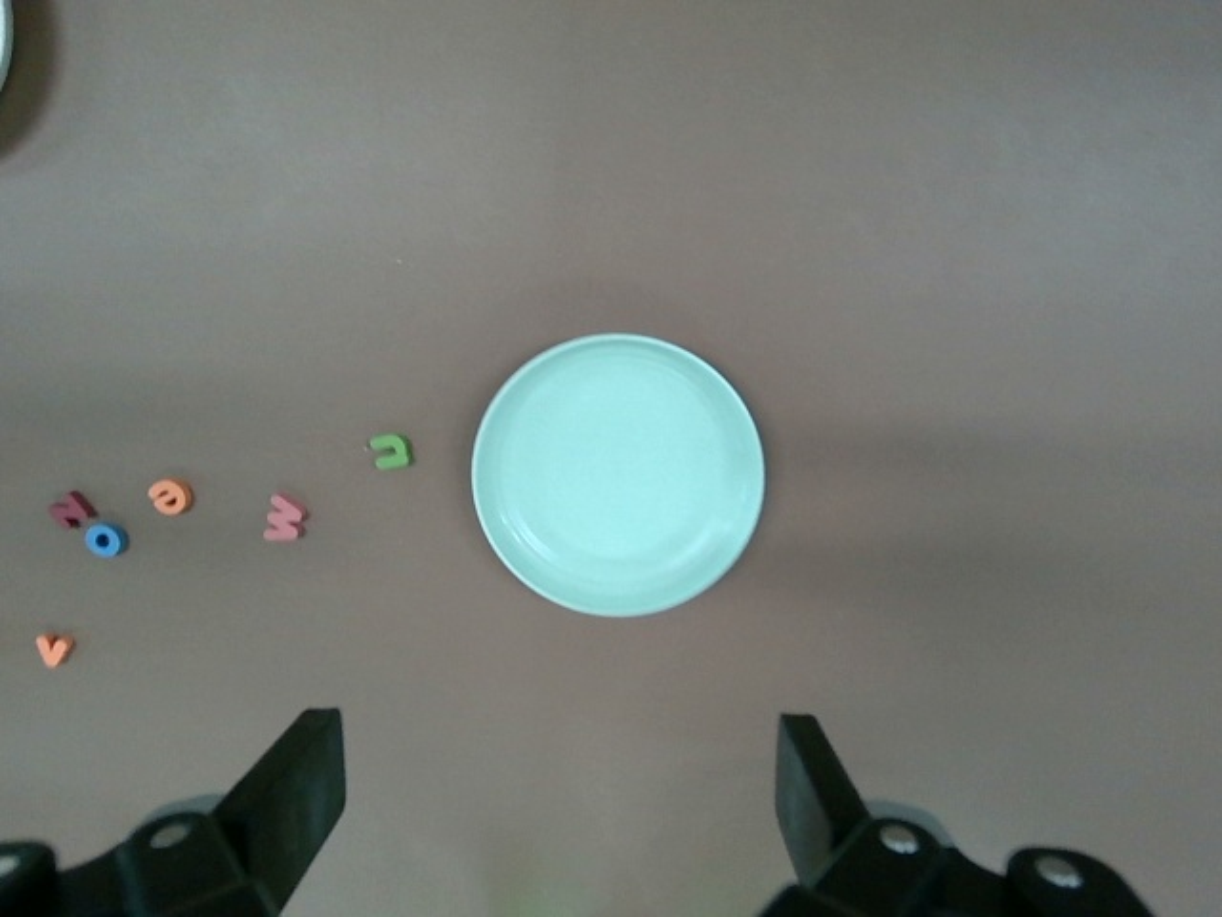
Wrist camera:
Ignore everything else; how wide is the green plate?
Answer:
Around 200 mm
